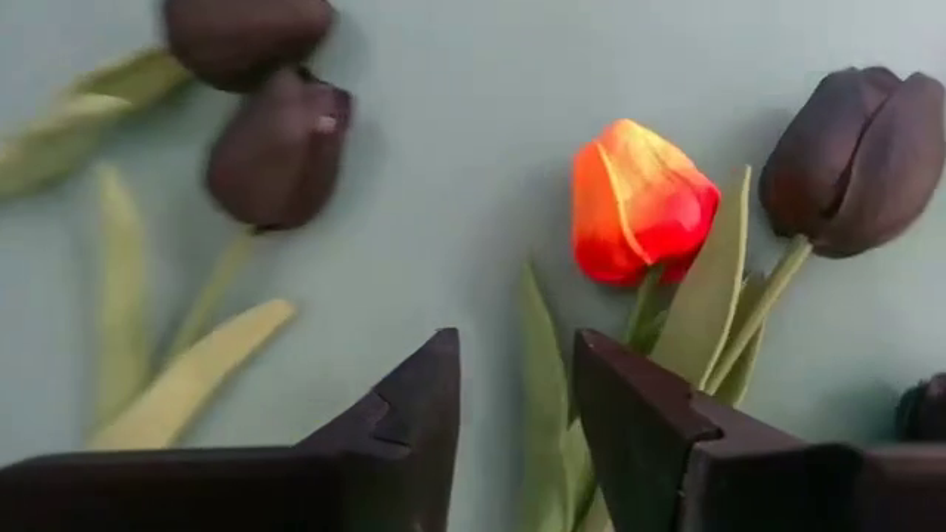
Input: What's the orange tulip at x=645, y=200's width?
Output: Maybe 3.5cm.
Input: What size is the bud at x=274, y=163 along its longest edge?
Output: That's around 4.3cm.
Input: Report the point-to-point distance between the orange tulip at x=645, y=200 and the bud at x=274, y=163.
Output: I get 9.3cm.
